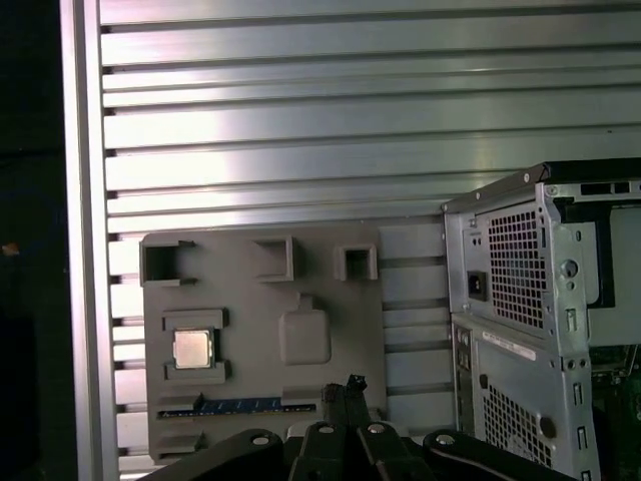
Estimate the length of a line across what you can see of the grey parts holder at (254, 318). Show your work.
Real size ≈ 21.7 cm
Edge pixels: (146, 348), (382, 337)
Apparent size = √((382 − 146)² + (348 − 337)²) = 236 px
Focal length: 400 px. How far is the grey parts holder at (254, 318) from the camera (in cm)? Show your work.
Distance from the camera = focal length × real size / apparent size = 400 × 21.7 / 236 = 36.8 cm
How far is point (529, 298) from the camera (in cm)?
25.5
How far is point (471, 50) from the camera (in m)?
0.38
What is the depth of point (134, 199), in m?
0.38
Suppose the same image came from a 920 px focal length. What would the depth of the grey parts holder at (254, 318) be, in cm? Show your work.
Distance from the camera = focal length × real size / apparent size = 920 × 21.7 / 236 = 84.6 cm
